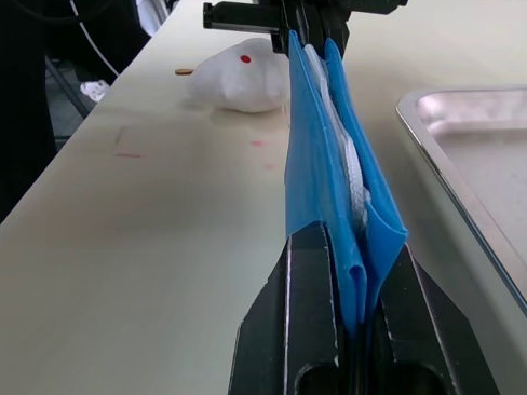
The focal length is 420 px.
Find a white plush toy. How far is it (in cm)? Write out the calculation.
Pixel: (244, 78)
Edge pixels: (238, 44), (238, 110)
Apparent span = 110 - 44 = 66 px
Real span ≈ 4.5 cm
Depth = focal length · real span / apparent span = 420 · 4.5 / 66 = 28.6 cm
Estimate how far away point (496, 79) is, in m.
0.393
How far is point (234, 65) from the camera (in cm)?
29.4
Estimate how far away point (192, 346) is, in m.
0.152
